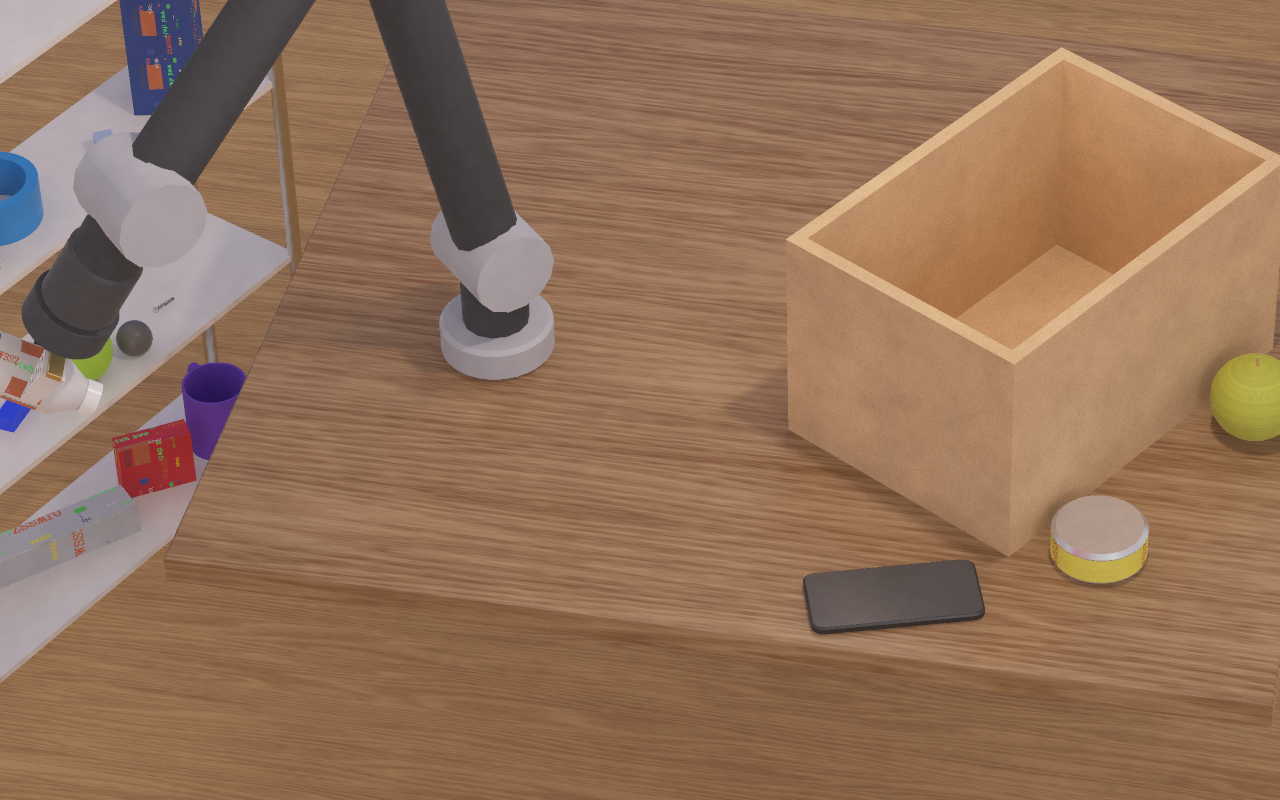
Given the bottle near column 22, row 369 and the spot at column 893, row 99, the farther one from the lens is the spot at column 893, row 99.
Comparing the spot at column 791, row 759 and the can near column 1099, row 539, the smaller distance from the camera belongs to the can near column 1099, row 539.
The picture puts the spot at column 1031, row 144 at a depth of 411 cm.
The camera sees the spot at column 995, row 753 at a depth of 468 cm.
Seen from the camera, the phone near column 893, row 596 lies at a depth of 386 cm.
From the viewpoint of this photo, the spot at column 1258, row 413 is 396 cm away.
